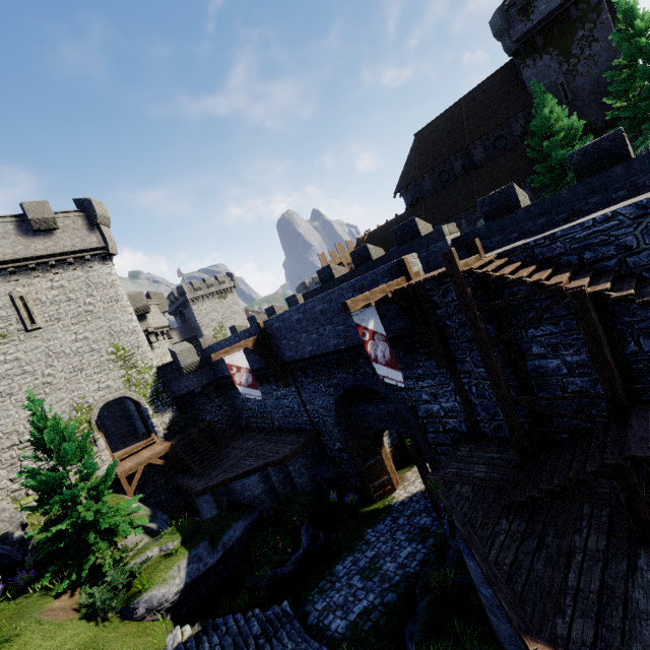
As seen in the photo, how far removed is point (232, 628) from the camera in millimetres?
10625

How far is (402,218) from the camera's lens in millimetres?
38906

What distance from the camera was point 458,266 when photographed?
8.45 meters

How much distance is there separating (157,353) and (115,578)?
63.0 feet

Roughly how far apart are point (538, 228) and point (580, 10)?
28097mm

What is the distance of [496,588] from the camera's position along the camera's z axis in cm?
647

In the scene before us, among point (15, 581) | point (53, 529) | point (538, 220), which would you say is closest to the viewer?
point (538, 220)

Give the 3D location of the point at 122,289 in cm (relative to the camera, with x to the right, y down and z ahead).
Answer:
(-1483, -256, 2378)

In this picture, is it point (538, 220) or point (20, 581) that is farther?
point (20, 581)

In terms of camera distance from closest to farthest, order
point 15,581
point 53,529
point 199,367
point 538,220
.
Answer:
point 538,220, point 53,529, point 15,581, point 199,367

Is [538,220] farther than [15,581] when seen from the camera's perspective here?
No

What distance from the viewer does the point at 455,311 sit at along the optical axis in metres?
10.8

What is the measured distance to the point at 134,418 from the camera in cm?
2781

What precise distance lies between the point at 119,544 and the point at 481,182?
3831cm

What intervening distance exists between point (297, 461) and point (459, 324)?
11977mm

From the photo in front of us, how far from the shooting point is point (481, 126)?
32156mm

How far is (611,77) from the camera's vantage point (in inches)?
851

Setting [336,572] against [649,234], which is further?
[336,572]

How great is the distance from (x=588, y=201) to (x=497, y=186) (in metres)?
23.1

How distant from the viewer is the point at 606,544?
645 centimetres

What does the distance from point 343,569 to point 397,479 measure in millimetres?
5713

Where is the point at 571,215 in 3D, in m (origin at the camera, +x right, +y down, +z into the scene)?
(8.13, -3.60, 10.73)

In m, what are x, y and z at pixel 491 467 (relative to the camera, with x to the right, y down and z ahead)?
(5.07, 4.35, 9.91)
